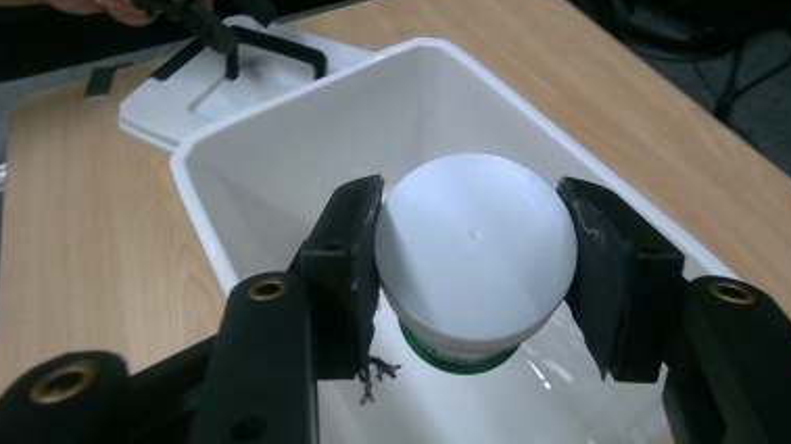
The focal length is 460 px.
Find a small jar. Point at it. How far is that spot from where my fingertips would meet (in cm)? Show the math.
Where the fingertips would meet: at (460, 220), depth ≈ 11.2 cm
Small jar: at (474, 251), depth ≈ 8.8 cm
Forward = object depth - fingertip depth = 8.8 - 11.2 = -2.4 cm
Right of the fingertips ≈ 0.1 cm
Down from the fingertips ≈ 0.5 cm
Total distance = sqrt(forward^2 + right^2 + down^2) = sqrt((-2.4)^2 + 0.1^2 + 0.5^2) = 2.5 cm
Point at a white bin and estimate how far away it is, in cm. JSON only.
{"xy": [243, 167], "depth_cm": 27.1}
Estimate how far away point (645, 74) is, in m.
0.469
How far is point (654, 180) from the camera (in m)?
0.385
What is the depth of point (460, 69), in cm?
29.3
